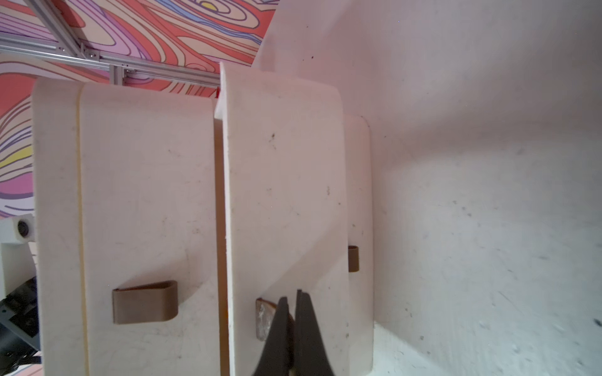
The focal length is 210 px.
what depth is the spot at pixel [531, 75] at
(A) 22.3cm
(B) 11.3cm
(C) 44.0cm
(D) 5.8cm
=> (B) 11.3cm
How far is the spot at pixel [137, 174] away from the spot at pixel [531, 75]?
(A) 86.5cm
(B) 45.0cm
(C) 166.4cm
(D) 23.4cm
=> (D) 23.4cm
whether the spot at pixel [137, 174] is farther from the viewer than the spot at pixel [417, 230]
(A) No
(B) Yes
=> (A) No
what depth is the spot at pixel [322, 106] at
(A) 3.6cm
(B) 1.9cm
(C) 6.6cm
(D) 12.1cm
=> (D) 12.1cm
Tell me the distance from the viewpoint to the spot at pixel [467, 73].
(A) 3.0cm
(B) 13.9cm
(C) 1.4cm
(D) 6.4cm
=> (B) 13.9cm
